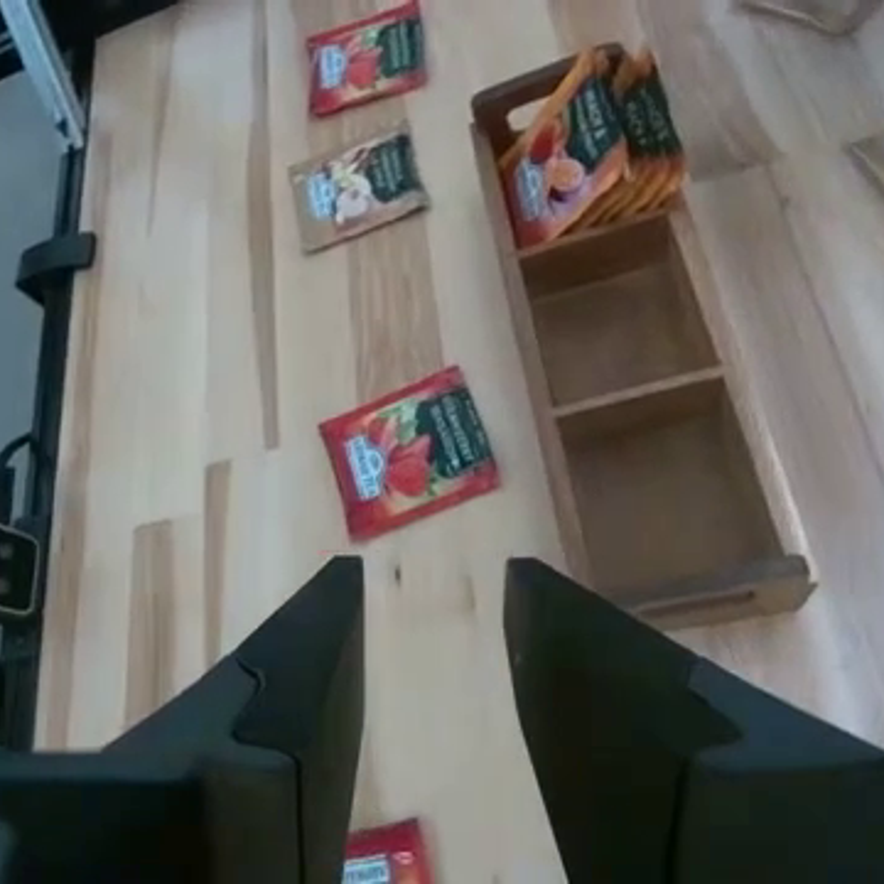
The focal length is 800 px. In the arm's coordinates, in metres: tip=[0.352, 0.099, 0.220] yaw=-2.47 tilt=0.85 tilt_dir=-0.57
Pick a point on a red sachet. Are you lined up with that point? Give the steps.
Red sachet: pixel (408, 445)
Going straight down, the gripper lands at: (595, 729)
Offset right in the picture ≈ -0.070 m
Offset up in the picture ≈ 0.129 m
Picture right, in the arm's axes = (cos(yaw), sin(yaw)) = (cos(-2.47), sin(-2.47)) = (-0.783, -0.622)
Picture up, in the arm's axes = (-sin(yaw), cos(yaw)) = (0.622, -0.783)
Move = offset right * picture right + offset up * picture up = -0.070 * (-0.783, -0.622) + 0.129 * (0.622, -0.783) = (0.135, -0.057) m
Goal = tip + move = (0.352, 0.099) + (0.135, -0.057) = (0.487, 0.042) m
Length of the move = sqrt(0.135^2 + (-0.057)^2) = 0.147 m
Lined up (within 0.02 m)? 0.147 >= 0.02, so no
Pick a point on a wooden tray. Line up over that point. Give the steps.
Wooden tray: pixel (681, 529)
Going straight down, the gripper lands at: (595, 729)
Offset right in the picture ≈ 0.043 m
Offset up in the picture ≈ 0.074 m
Picture right, in the arm's axes = (cos(yaw), sin(yaw)) = (cos(-2.47), sin(-2.47)) = (-0.783, -0.622)
Picture up, in the arm's axes = (-sin(yaw), cos(yaw)) = (0.622, -0.783)
Move = offset right * picture right + offset up * picture up = 0.043 * (-0.783, -0.622) + 0.074 * (0.622, -0.783) = (0.012, -0.085) m
Goal = tip + move = (0.352, 0.099) + (0.012, -0.085) = (0.364, 0.014) m
Length of the move = sqrt(0.012^2 + (-0.085)^2) = 0.086 m
Lined up already (within 0.02 m)? 0.086 >= 0.02, so no
